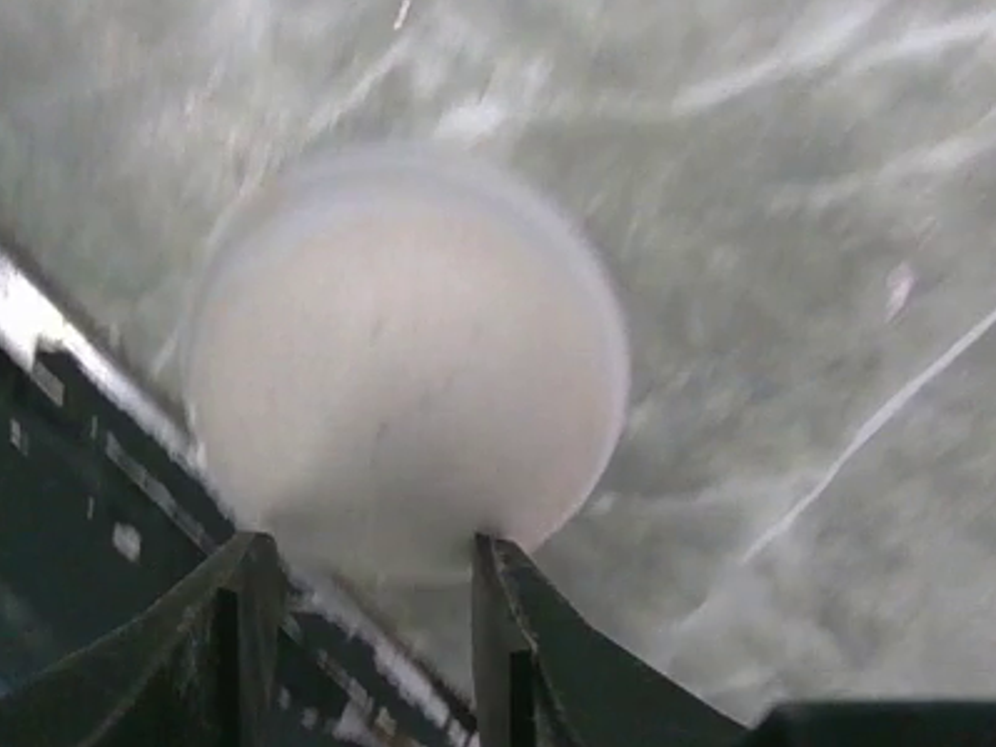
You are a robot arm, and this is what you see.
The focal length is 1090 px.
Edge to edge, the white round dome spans 6.3 centimetres.
